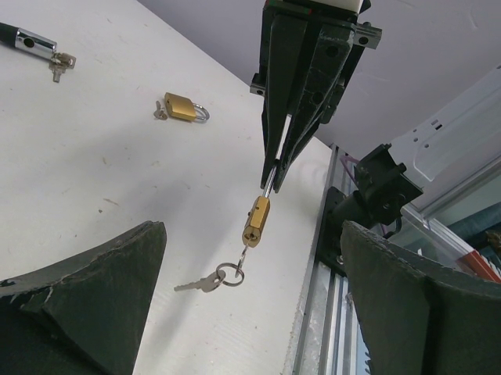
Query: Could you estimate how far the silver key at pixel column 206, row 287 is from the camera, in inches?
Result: ~11.5 in
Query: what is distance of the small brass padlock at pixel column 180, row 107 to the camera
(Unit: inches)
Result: ~18.2 in
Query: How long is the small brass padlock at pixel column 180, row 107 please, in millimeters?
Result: ~75 mm
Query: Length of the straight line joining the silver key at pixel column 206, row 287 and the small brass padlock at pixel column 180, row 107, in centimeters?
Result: ~28.4 cm
